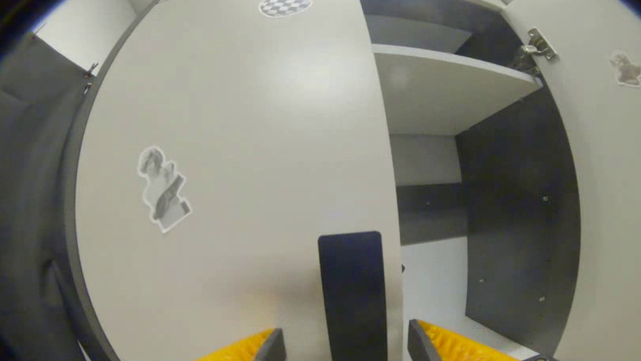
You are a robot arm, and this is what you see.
Prompt: Depth estimate for pixel x=221, y=211, please. Roughly is fine. Don't use digits.
Response: Sixteen centimetres

Prompt: Which sits closer to the camera, pixel x=266, y=233 or pixel x=222, y=44, in this frame?
Response: Pixel x=266, y=233

Prompt: Taking pixel x=331, y=246 as the closer one, how much farther is pixel x=180, y=226? Roughly is fine. Don't use digits.
Response: Four centimetres

